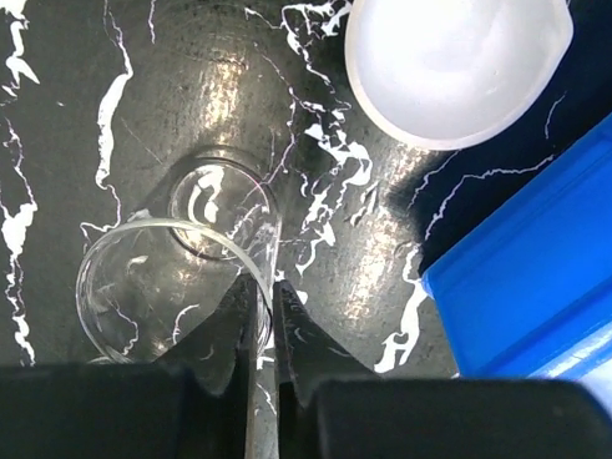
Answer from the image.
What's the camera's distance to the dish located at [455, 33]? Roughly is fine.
approx. 6 inches

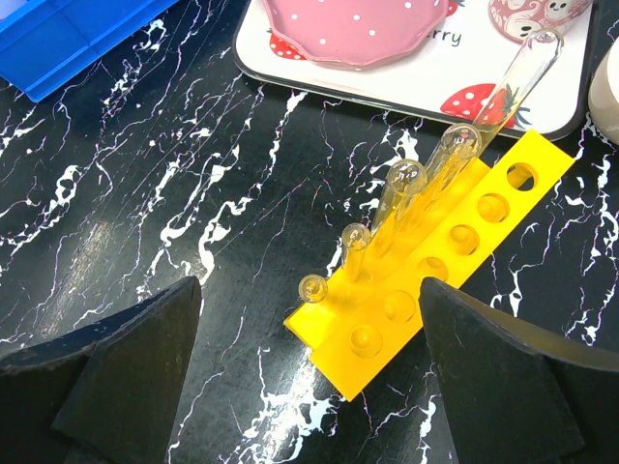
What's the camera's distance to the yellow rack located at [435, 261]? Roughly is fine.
approx. 10 inches

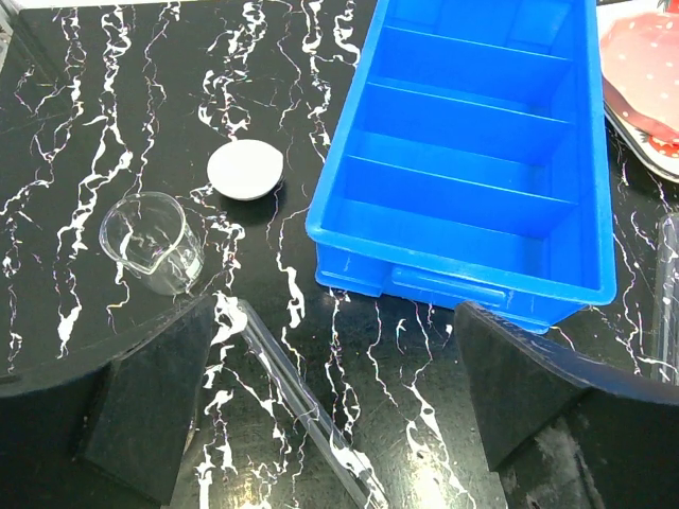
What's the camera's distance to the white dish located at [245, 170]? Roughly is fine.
approx. 15 inches

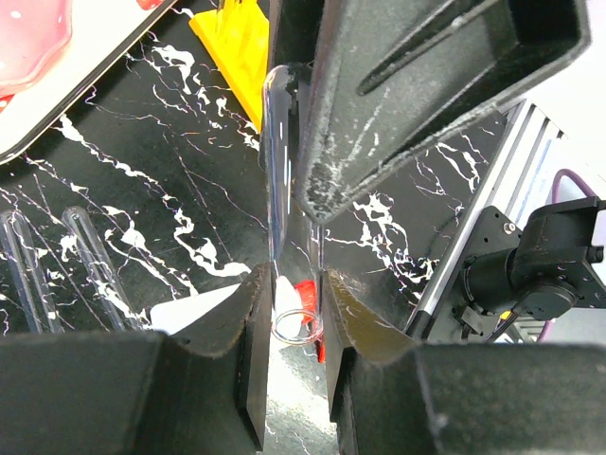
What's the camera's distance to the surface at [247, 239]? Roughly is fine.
approx. 13 inches

